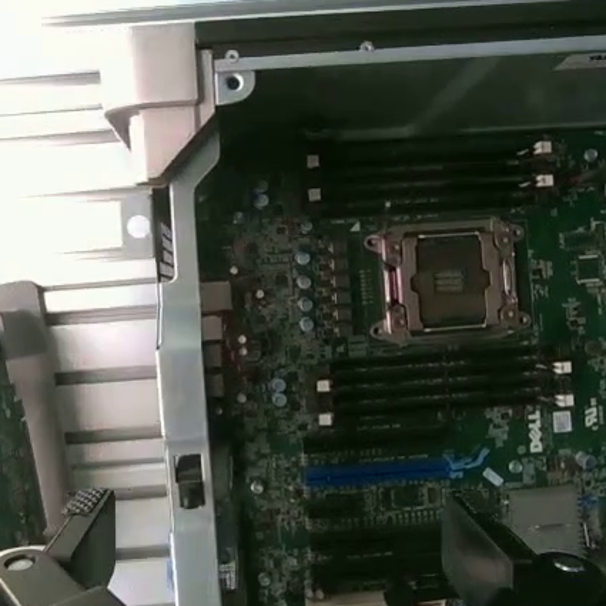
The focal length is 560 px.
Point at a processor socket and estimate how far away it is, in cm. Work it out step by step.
Pixel: (448, 271)
Opposite edges: (383, 287), (515, 277)
Apparent size = √((515 − 383)² + (287 − 277)²) = 132 px
Physical size ≈ 8.4 cm
Depth = focal length × physical size ÷ apparent size = 560 × 8.4 ÷ 132 = 35.6 cm
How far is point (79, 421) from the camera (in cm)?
37.2
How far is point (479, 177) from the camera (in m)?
0.355
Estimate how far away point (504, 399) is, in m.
0.354
